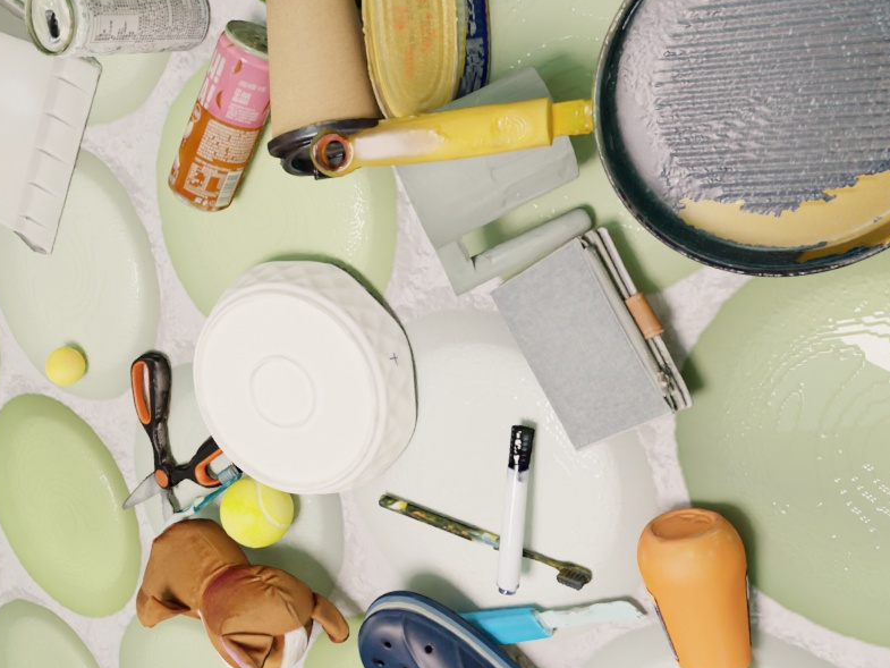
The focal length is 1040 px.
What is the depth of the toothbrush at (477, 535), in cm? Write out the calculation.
Edge pixels: (380, 498), (588, 581)
Actual span across the line of sight ≈ 17.7 cm
Apparent span = √((588 - 380)² + (581 - 498)²) = 224 px
Distance from the camera = focal length · actual span / apparent span = 1040 · 17.7 / 224 = 82.2 cm
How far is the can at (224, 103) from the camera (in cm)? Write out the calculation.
Edge pixels: (261, 26), (195, 208)
Actual span across the line of sight ≈ 15.5 cm
Apparent span = √((261 - 195)² + (208 - 26)²) = 194 px
Distance from the camera = focal length · actual span / apparent span = 1040 · 15.5 / 194 = 83.1 cm
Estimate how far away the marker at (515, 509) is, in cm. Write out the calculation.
Edge pixels: (523, 423), (506, 595)
Actual span across the line of sight ≈ 12.8 cm
Apparent span = √((523 - 506)² + (595 - 423)²) = 173 px
Distance from the camera = focal length · actual span / apparent span = 1040 · 12.8 / 173 = 76.9 cm
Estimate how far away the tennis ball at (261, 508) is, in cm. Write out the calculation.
Edge pixels: (218, 512), (294, 512)
Actual span across the line of sight ≈ 6.8 cm
Apparent span = 294 - 218 = 76 px
Distance from the camera = focal length · actual span / apparent span = 1040 · 6.8 / 76 = 93.1 cm
